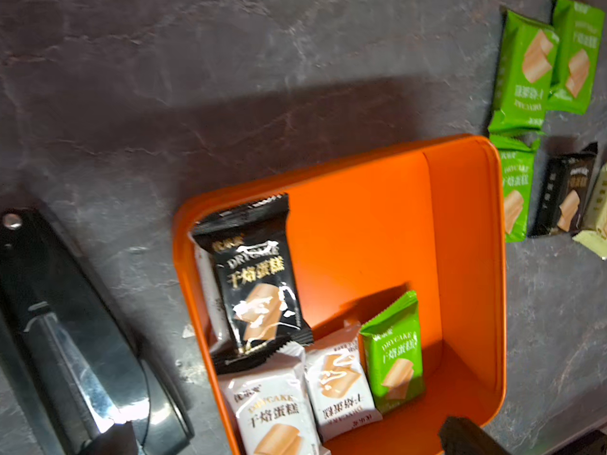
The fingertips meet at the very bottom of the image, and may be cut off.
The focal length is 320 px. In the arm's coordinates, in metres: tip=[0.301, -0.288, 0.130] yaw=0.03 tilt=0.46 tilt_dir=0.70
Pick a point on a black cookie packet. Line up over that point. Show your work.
Black cookie packet: pixel (243, 234)
Spot straight below the gripper: (233, 325)
Gap right in the image ≈ 0.007 m
Gap up in the image ≈ 0.045 m
Image right, in the arm's axes = (cos(yaw), sin(yaw)) = (cos(0.03), sin(0.03)) = (1.000, 0.030)
Image up, in the arm's axes = (-sin(yaw), cos(yaw)) = (-0.030, 1.000)
Move = gap right × image right + gap up × image up = 0.007 × (1.000, 0.030) + 0.045 × (-0.030, 1.000) = (0.006, 0.045) m
Target = tip + move = (0.301, -0.288) + (0.006, 0.045) = (0.307, -0.243) m
Distance to move = √(0.006² + 0.045²) = 0.045 m
Lined up before moving (within 0.02 m)? 0.045 ≥ 0.02, so no
